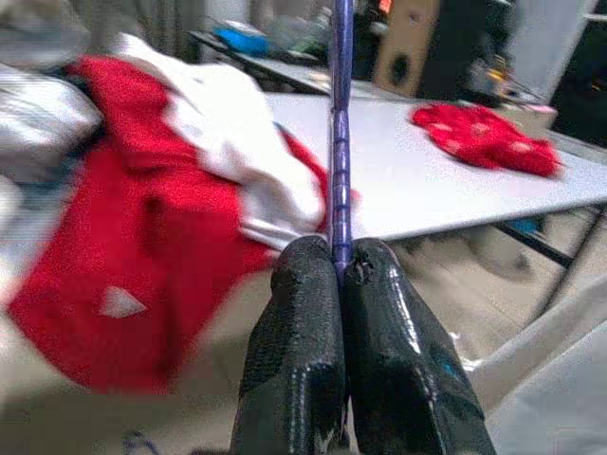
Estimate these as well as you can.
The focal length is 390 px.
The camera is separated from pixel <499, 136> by 30.7 in.
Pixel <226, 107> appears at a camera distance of 15.6 in.
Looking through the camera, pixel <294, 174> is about 13.6 in away.
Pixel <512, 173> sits 29.4 in from the camera.
